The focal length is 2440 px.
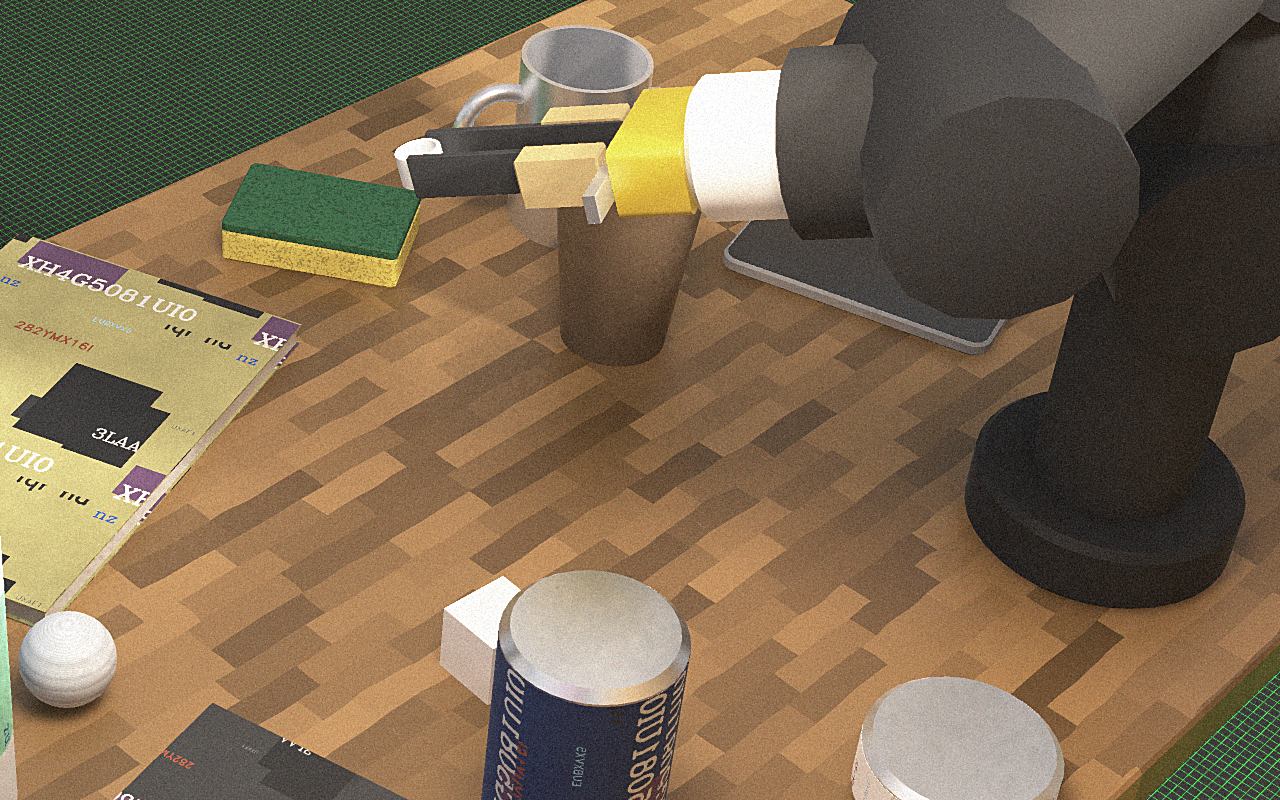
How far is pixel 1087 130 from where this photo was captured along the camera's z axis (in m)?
0.879

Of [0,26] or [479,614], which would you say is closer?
[479,614]

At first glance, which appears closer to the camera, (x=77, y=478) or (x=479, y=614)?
(x=479, y=614)

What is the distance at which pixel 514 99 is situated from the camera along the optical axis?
128.6 cm

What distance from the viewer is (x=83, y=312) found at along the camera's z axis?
1.212m

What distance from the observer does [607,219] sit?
118.0cm

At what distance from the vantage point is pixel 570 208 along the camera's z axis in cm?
119.2

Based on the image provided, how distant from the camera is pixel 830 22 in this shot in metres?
1.559

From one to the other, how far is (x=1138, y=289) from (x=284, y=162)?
0.532m

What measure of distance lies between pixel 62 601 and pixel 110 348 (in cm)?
17.4

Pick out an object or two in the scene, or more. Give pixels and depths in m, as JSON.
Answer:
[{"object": "sponge", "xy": [321, 225], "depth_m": 1.273}, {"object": "book", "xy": [107, 407], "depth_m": 1.156}]

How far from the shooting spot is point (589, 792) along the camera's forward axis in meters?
0.932

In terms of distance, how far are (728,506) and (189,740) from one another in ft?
1.007

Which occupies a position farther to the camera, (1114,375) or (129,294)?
(129,294)

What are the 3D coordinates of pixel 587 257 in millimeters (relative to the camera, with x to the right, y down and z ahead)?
(-26, -70, 1202)

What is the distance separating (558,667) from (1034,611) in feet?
1.009

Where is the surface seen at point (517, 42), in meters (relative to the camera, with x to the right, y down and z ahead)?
(-0.075, -0.219, 1.495)

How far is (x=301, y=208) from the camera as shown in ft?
4.211
